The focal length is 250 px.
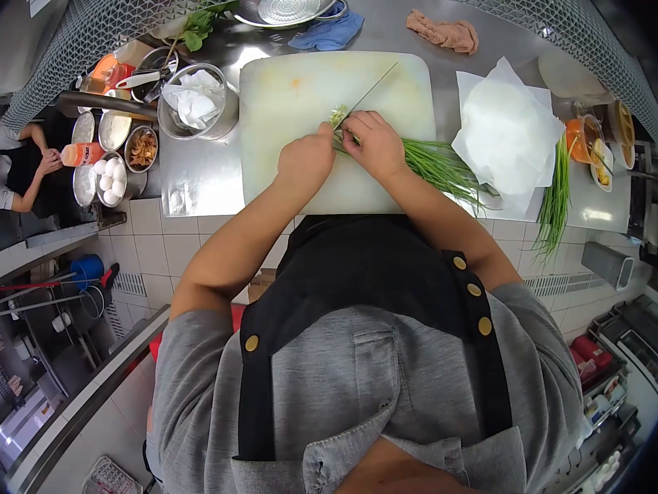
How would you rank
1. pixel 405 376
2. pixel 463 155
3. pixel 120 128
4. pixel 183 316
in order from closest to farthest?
1. pixel 405 376
2. pixel 183 316
3. pixel 463 155
4. pixel 120 128

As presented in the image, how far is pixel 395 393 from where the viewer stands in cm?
14.2

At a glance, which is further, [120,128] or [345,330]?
[120,128]

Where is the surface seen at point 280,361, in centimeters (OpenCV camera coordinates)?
(-3.7, 8.8, 17.9)

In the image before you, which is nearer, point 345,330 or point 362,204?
point 345,330

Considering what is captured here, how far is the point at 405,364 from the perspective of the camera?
169 millimetres

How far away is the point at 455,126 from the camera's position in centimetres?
48.7

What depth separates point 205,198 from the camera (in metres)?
0.513

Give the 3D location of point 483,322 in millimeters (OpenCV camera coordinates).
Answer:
(130, 62, 176)

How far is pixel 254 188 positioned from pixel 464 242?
0.389 meters

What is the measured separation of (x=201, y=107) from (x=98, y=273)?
225.9 centimetres

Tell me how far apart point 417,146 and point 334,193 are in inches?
7.47

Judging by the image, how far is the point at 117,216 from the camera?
131.8 cm

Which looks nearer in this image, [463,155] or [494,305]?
[494,305]

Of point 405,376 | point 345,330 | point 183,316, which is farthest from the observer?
point 183,316

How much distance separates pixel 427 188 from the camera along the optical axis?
1.262 feet

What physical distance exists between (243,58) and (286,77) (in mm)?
209

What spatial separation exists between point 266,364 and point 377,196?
1.246 ft

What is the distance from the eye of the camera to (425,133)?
442 millimetres

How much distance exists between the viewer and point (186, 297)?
0.917 feet

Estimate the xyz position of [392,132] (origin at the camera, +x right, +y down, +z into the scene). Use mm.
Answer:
(110, -195, 391)

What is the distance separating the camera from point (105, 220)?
1.200 m

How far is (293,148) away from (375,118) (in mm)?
148
